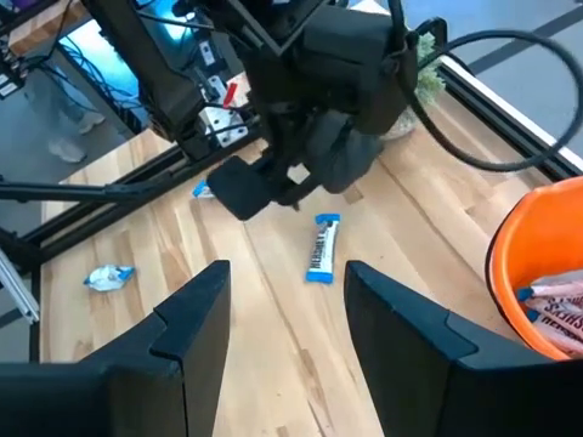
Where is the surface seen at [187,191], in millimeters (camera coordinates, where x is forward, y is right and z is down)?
(655, -175, -46)

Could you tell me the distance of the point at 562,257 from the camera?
38.6cm

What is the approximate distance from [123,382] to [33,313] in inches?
28.41

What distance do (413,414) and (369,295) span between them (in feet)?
0.083

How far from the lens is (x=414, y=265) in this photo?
18.67 inches

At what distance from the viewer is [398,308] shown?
8.0cm

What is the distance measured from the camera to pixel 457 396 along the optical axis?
0.206ft

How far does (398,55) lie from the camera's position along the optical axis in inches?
9.76

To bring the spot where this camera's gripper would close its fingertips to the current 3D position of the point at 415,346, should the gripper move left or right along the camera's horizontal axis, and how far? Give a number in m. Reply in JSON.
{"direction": "right", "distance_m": 0.021}

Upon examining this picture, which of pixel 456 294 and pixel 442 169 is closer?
pixel 456 294

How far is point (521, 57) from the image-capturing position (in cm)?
163.7

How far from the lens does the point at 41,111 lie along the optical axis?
270.1 centimetres

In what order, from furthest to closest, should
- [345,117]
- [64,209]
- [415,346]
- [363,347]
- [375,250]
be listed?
[64,209], [375,250], [345,117], [363,347], [415,346]

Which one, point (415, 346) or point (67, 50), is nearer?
point (415, 346)

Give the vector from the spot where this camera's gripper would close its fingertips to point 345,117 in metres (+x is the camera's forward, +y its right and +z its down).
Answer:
(0.196, 0.039, -0.095)

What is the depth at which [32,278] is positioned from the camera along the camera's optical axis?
660 mm

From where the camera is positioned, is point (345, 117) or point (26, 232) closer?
point (345, 117)

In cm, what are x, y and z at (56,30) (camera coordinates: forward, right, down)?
(134.8, -84.7, -67.7)

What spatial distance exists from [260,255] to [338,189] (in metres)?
0.239

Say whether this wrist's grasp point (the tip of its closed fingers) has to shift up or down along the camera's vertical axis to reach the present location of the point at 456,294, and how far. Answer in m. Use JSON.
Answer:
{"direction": "down", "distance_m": 0.064}

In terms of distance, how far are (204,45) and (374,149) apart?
1.780 m

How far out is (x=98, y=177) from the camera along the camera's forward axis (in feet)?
2.470

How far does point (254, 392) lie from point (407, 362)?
42.1 centimetres

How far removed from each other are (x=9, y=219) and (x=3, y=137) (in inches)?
101.58

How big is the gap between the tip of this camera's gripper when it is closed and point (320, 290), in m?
0.391

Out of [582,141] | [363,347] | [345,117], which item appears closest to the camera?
[363,347]

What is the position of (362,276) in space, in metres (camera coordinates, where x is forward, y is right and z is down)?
(0.098, 0.017, 0.014)
